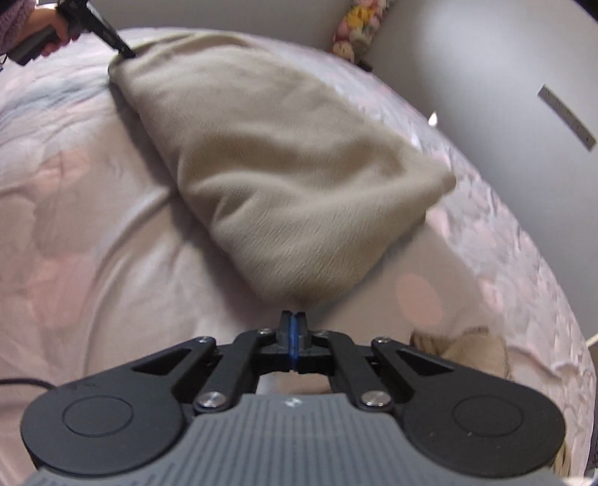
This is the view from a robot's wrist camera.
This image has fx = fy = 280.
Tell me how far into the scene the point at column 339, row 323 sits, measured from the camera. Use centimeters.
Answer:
About 23.6cm.
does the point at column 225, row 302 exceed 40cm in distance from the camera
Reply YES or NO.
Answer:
NO.
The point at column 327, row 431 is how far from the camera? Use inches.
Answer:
About 1.8in.
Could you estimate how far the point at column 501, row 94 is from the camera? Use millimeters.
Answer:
About 1090mm.
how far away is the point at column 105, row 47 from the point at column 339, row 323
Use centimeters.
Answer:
About 78.2cm.
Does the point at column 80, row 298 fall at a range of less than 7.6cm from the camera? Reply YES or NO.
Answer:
NO.
